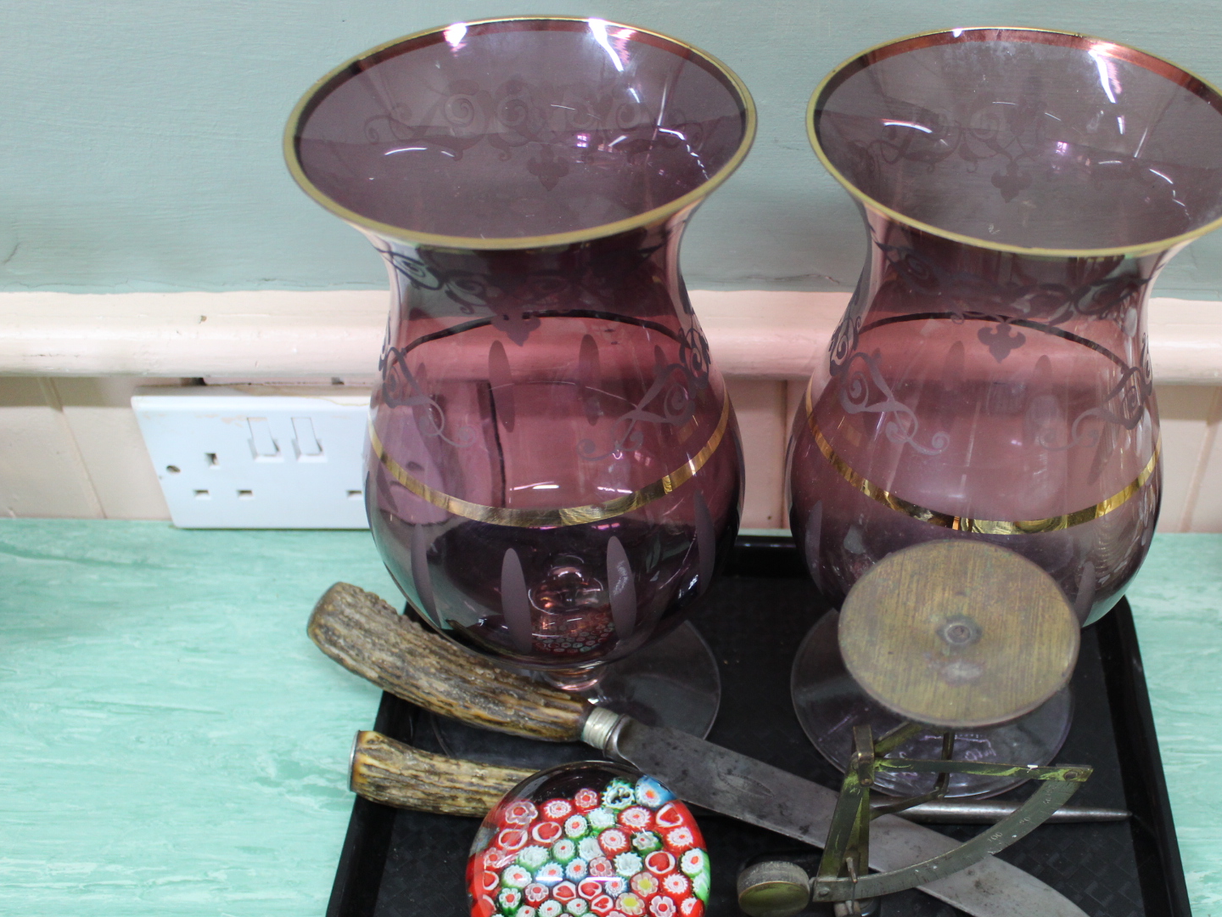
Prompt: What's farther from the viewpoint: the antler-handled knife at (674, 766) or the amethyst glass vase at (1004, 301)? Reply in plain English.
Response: Checking the antler-handled knife at (674, 766) against the amethyst glass vase at (1004, 301), the farther from the camera turns out to be the antler-handled knife.

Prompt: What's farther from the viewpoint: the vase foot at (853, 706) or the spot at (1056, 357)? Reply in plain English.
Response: Checking the vase foot at (853, 706) against the spot at (1056, 357), the farther from the camera turns out to be the vase foot at (853, 706).

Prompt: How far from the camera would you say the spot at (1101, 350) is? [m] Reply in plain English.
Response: In camera coordinates, the spot at (1101, 350) has a depth of 0.717 meters.

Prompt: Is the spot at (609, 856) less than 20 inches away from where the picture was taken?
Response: nope

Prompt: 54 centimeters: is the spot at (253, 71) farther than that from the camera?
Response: yep

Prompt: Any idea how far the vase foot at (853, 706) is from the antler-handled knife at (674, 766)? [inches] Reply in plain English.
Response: The vase foot at (853, 706) and the antler-handled knife at (674, 766) are 4.6 inches apart.

